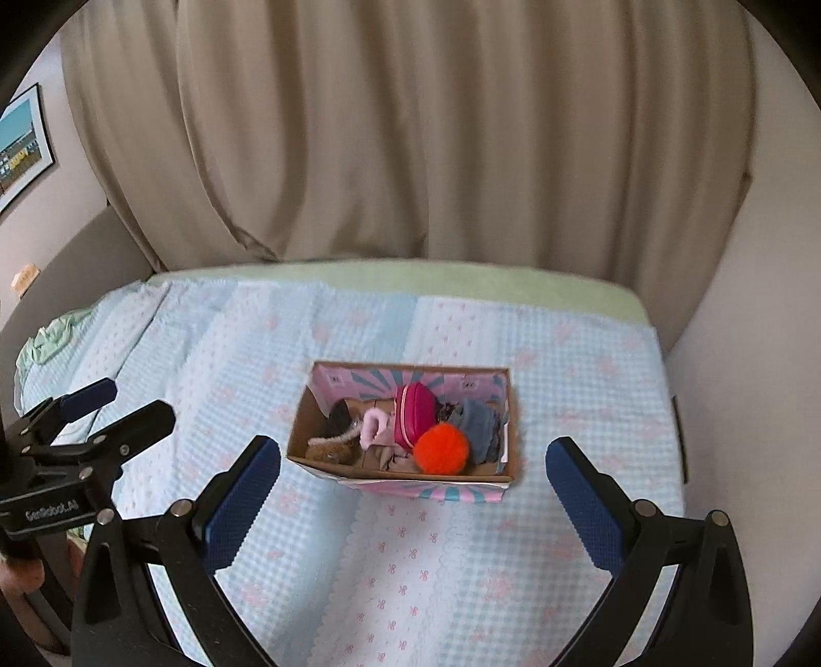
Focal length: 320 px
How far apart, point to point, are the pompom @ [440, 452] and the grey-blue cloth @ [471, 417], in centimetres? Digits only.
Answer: 7.3
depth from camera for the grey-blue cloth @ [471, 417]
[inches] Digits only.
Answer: 16.7
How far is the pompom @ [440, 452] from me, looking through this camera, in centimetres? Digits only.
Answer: 38.1
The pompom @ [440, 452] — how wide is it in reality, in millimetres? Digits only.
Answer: 71
